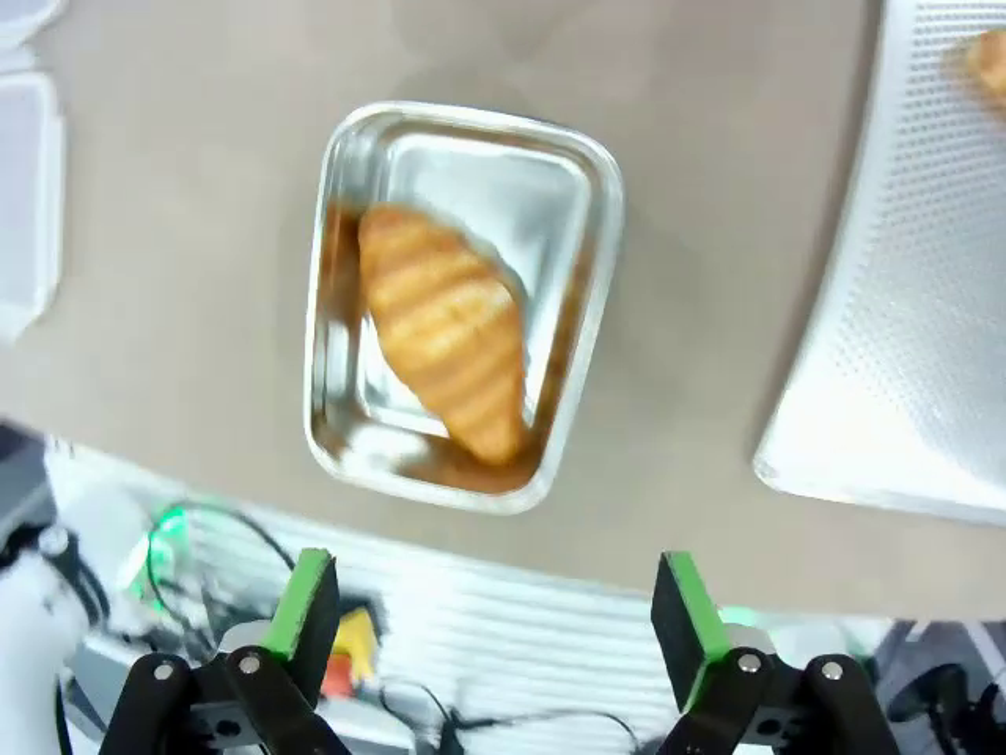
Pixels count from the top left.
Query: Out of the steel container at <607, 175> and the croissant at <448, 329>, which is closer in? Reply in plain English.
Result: Measured from the camera, the closer of the steel container at <607, 175> and the croissant at <448, 329> is the steel container.
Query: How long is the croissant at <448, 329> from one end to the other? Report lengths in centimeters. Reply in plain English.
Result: The longest side of the croissant at <448, 329> is approximately 12.8 centimeters.
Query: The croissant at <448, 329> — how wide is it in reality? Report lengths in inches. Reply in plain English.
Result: From the image, the width of the croissant at <448, 329> is estimated at 2.8 inches.
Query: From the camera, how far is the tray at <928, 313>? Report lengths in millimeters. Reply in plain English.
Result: The estimated depth of the tray at <928, 313> from the camera is 271 millimeters.
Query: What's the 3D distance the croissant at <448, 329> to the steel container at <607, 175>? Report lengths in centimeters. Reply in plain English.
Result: The real-world distance between the croissant at <448, 329> and the steel container at <607, 175> is approximately 10.0 centimeters.
